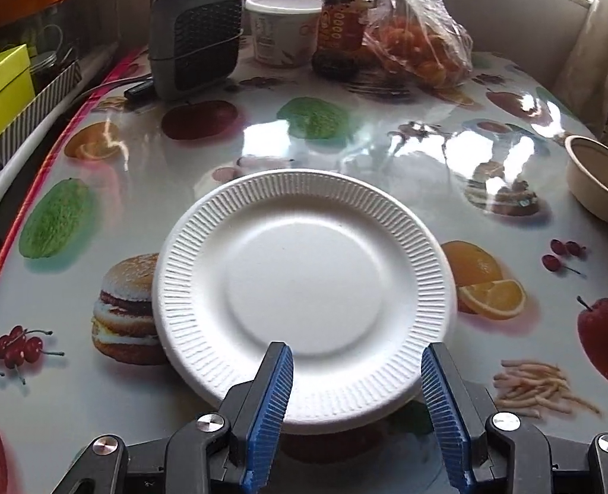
Depth comparison between the point at (572, 467) and the point at (172, 431): which is farther?
point at (172, 431)
Please determine how far apart the point at (290, 37) and the point at (553, 177) are. Measure in millimetres. Roughly is fine.
371
distance camera the point at (277, 469)
Measure in millimetres. Roughly is fine.
160
Which one is more distant from the lens: the point at (543, 342) or the point at (489, 402)?
point at (543, 342)
How far into the scene is the point at (553, 177), counting from the camera? Measure in millimetres. Roughly is fine.
338
For this image, determine the depth of the point at (290, 37). Measure in millimetres. Roughly is fine.
425
